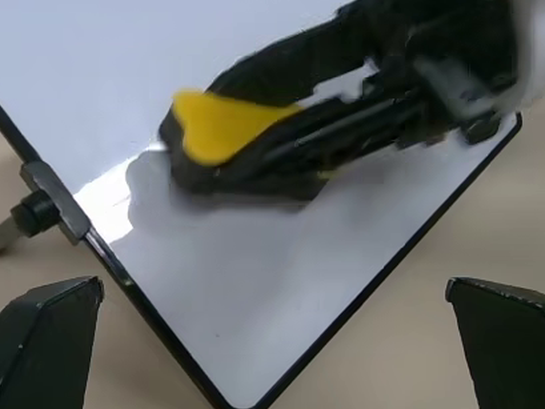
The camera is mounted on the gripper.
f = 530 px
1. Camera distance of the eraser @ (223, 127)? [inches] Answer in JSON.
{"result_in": 7.3}
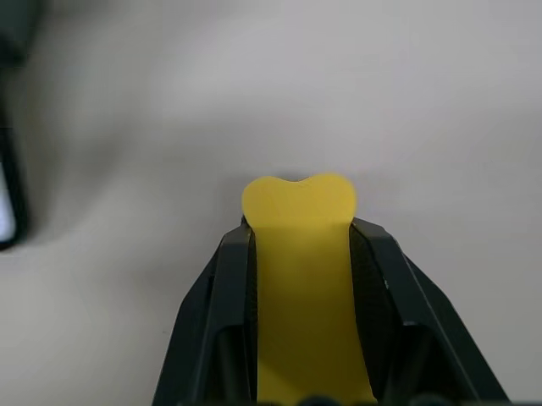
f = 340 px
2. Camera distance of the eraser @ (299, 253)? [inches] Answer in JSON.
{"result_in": 3.5}
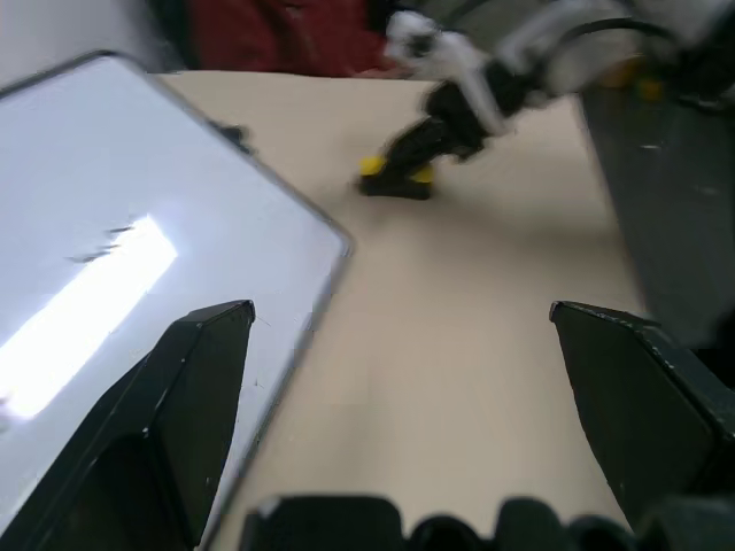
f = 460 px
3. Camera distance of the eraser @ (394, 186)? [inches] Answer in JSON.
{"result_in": 15.2}
